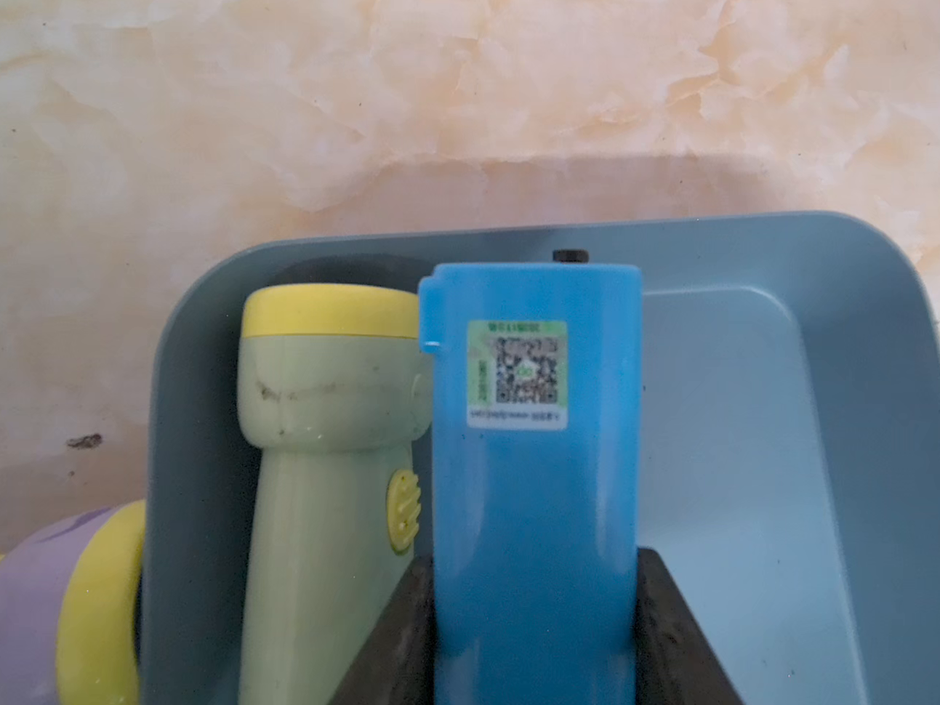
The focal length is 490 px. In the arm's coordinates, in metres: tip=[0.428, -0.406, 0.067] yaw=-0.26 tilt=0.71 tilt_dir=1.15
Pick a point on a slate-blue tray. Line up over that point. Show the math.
Slate-blue tray: at (880, 496)
Where the gripper would land: (523, 588)
Offset right in the picture ≈ 0.106 m
Offset up in the picture ≈ 0.011 m
Picture right, in the arm's axes = (cos(yaw), sin(yaw)) = (cos(-0.26), sin(-0.26)) = (0.966, -0.257)
Picture up, in the arm's axes = (-sin(yaw), cos(yaw)) = (0.257, 0.966)
Move = offset right × picture right + offset up × picture up = 0.106 × (0.966, -0.257) + 0.011 × (0.257, 0.966) = (0.105, -0.017) m
Target = tip + move = (0.428, -0.406) + (0.105, -0.017) = (0.533, -0.423) m
Length of the move = √(0.105² + (-0.017)²) = 0.106 m
Already lined up (within 0.02 m)? 0.106 ≥ 0.02, so no
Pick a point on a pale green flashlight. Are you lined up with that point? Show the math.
Pale green flashlight: at (320, 534)
Where the gripper would land: (523, 588)
Offset right in the picture ≈ -0.041 m
Offset up in the picture ≈ 0.009 m
Picture right, in the arm's axes = (cos(yaw), sin(yaw)) = (cos(-0.26), sin(-0.26)) = (0.966, -0.257)
Picture up, in the arm's axes = (-sin(yaw), cos(yaw)) = (0.257, 0.966)
Move = offset right × picture right + offset up × picture up = -0.041 × (0.966, -0.257) + 0.009 × (0.257, 0.966) = (-0.037, 0.019) m
Target = tip + move = (0.428, -0.406) + (-0.037, 0.019) = (0.391, -0.387) m
Length of the move = √((-0.037)² + 0.019²) = 0.042 m
Lined up (within 0.02 m)? 0.042 ≥ 0.02, so no
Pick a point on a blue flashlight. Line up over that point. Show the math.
Blue flashlight: at (534, 496)
Where the gripper would land: (523, 588)
Offset right in the picture ≈ -0.003 m
Offset up in the picture ≈ 0.020 m
Picture right, in the arm's axes = (cos(yaw), sin(yaw)) = (cos(-0.26), sin(-0.26)) = (0.966, -0.257)
Picture up, in the arm's axes = (-sin(yaw), cos(yaw)) = (0.257, 0.966)
Move = offset right × picture right + offset up × picture up = -0.003 × (0.966, -0.257) + 0.020 × (0.257, 0.966) = (0.002, 0.020) m
Target = tip + move = (0.428, -0.406) + (0.002, 0.020) = (0.430, -0.386) m
Length of the move = √(0.002² + 0.020²) = 0.02010 m
Already lined up (within 0.02 m)? 0.02010 ≥ 0.02, so no
